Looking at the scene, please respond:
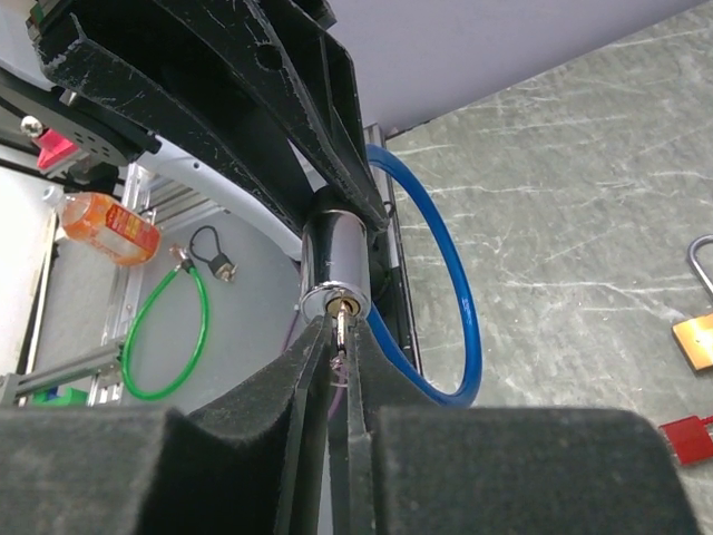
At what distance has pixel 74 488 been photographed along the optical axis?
0.099 feet

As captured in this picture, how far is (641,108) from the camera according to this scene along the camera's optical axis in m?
0.590

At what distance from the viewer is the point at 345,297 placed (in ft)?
0.521

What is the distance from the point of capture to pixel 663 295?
48.4cm

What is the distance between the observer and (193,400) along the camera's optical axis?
70.3 cm

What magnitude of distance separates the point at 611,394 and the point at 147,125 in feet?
1.539

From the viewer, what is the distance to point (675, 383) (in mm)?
445

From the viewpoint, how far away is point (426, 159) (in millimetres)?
716

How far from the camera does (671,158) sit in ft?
1.783

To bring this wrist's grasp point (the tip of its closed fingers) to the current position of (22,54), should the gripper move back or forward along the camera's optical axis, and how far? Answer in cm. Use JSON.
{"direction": "forward", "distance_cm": 19.1}

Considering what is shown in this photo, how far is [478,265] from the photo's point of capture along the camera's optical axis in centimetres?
59.6

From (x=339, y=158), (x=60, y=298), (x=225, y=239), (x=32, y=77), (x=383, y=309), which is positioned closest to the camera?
(x=339, y=158)

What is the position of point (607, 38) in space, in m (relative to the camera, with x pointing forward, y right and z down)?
(0.687, 0.361, -0.329)

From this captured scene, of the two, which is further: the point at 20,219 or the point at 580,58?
the point at 20,219

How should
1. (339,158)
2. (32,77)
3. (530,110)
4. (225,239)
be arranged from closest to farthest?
(339,158) < (32,77) < (530,110) < (225,239)

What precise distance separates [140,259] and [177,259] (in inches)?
3.78

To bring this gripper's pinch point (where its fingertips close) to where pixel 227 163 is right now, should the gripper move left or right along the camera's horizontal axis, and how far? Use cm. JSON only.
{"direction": "left", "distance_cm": 4.3}

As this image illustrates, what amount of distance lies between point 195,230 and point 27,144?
4.111ft

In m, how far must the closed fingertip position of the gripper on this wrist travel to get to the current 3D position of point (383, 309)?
0.477

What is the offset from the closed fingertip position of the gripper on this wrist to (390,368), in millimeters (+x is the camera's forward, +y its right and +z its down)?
(-50, 12, 3)

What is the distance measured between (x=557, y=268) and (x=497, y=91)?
342 mm

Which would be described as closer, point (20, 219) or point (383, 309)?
point (383, 309)

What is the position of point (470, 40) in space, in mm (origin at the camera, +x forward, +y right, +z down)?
(676, 160, -319)

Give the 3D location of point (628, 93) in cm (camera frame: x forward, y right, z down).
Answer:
(60.9, 34.7, -22.2)

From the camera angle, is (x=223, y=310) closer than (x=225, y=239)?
Yes

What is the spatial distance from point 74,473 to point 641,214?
0.605 metres

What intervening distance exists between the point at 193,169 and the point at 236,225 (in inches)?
16.01
